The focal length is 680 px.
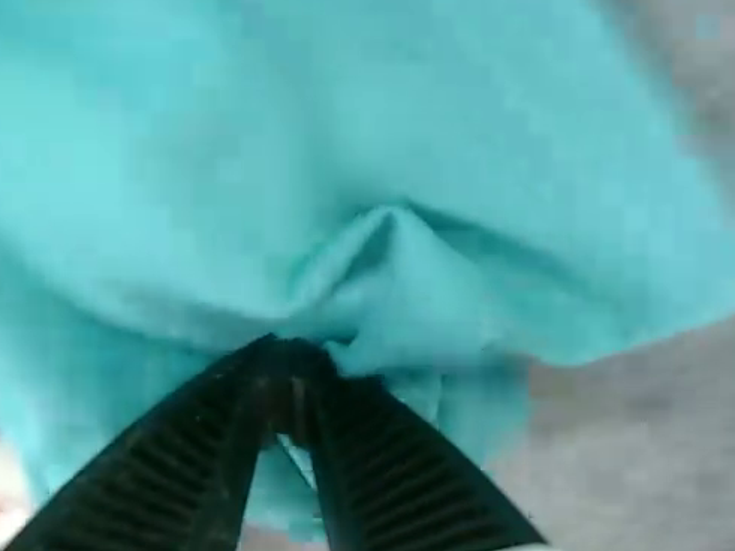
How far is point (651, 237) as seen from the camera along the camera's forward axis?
0.095 meters

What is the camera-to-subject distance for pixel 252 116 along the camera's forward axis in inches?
3.76

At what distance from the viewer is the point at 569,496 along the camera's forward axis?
0.161m

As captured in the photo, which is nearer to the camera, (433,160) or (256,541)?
(433,160)

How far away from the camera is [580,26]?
0.079 meters

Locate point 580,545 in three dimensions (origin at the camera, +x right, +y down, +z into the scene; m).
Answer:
(0.054, 0.069, 0.180)

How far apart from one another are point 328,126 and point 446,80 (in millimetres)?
18

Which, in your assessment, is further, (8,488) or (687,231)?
(8,488)

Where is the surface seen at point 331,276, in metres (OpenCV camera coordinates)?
(-0.006, 0.000, 0.109)

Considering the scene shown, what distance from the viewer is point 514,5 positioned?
0.078 m

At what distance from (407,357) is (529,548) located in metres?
0.041

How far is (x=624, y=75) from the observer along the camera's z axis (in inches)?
3.23

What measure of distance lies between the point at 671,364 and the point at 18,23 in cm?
11.5

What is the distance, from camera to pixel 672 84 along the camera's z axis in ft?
0.267

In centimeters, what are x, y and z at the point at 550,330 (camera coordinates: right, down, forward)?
(2.8, 0.8, 10.8)

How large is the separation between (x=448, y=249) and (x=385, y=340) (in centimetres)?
2.1

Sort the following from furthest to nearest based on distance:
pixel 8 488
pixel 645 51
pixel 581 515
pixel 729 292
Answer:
1. pixel 8 488
2. pixel 581 515
3. pixel 729 292
4. pixel 645 51

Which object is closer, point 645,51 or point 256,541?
point 645,51

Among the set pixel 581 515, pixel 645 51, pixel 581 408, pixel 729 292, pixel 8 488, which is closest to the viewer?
pixel 645 51

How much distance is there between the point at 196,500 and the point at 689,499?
0.359ft

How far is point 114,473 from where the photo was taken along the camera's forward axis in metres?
0.092

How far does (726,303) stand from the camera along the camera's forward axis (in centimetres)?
10.1

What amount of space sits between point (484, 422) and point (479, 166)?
58mm
